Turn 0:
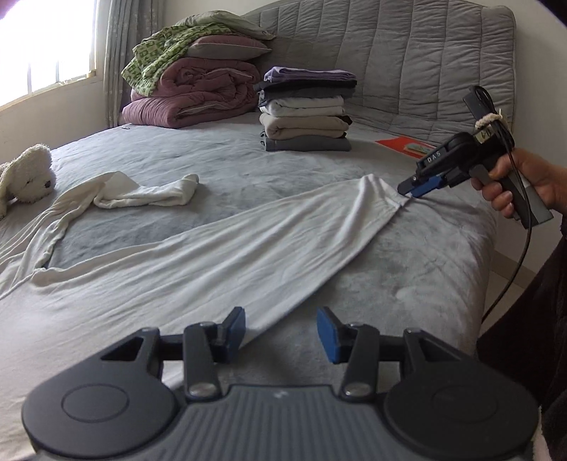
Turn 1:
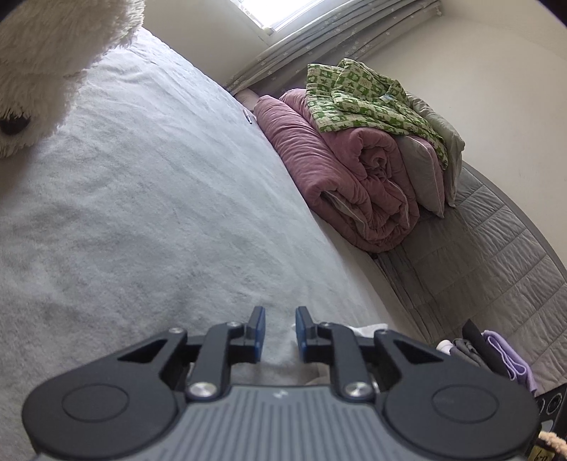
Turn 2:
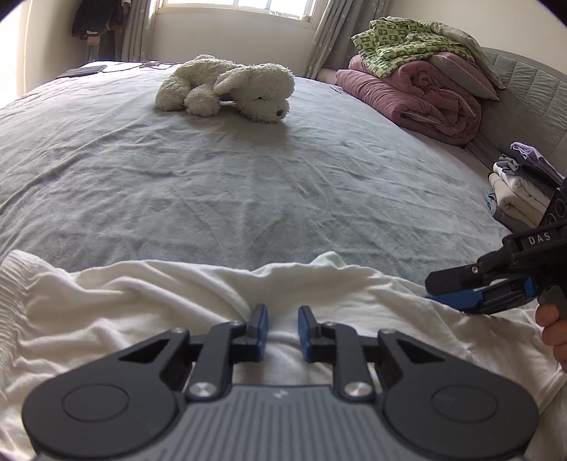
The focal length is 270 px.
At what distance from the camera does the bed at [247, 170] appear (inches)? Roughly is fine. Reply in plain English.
Measured from the camera, the bed at [247, 170] is 12 inches away.

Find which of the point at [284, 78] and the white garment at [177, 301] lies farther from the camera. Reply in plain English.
Of the point at [284, 78] and the white garment at [177, 301], the one sitting further away is the point at [284, 78].

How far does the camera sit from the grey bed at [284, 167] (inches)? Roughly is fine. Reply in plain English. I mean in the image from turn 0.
Looking through the camera, the grey bed at [284, 167] is about 17 inches away.

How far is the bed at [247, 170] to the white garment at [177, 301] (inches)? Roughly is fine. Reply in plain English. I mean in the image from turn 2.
As the crow flies, the bed at [247, 170] to the white garment at [177, 301] is 8 inches.

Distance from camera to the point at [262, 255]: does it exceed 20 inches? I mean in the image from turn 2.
No

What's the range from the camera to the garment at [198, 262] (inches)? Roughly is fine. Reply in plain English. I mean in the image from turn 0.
The garment at [198, 262] has a depth from the camera of 9 inches.

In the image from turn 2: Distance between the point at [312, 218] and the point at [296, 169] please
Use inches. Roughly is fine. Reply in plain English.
The vector from the point at [312, 218] to the point at [296, 169] has a length of 4 inches.

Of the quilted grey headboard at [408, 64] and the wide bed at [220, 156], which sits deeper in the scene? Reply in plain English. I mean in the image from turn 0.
As for the quilted grey headboard at [408, 64] and the wide bed at [220, 156], the farther away is the quilted grey headboard.

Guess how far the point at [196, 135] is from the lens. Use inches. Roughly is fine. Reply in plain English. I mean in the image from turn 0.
As far as I can tell, the point at [196, 135] is 27 inches from the camera.

